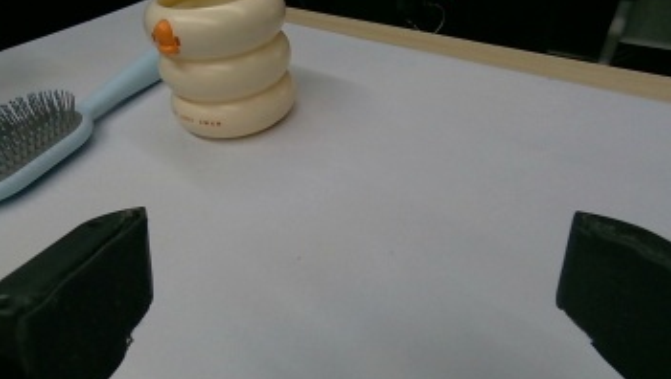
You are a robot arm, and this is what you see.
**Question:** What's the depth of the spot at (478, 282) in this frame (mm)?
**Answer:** 213 mm

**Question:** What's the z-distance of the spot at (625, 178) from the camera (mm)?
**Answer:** 266 mm

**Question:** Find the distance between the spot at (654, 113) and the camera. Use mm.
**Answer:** 318 mm

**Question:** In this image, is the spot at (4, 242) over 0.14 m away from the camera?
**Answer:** yes

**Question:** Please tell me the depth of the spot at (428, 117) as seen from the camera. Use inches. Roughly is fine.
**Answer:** 13 in

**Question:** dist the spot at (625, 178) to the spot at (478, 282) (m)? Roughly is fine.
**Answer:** 0.13 m

